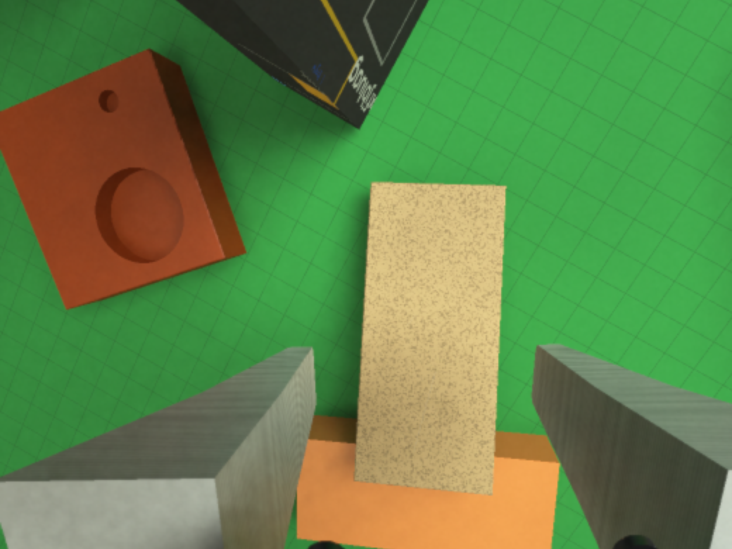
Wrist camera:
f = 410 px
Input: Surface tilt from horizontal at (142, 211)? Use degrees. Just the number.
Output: 0
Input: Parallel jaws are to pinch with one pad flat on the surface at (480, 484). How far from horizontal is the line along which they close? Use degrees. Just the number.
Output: 79
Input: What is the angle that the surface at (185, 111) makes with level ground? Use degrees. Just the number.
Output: 90
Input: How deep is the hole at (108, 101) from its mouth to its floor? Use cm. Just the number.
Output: 0.4
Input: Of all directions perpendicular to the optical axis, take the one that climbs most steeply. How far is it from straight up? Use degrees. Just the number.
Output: 77
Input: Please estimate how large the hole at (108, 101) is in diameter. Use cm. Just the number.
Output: 0.9
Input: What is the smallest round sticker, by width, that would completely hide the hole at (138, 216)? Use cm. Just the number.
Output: 4.2
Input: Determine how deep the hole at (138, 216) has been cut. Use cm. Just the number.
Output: 0.9
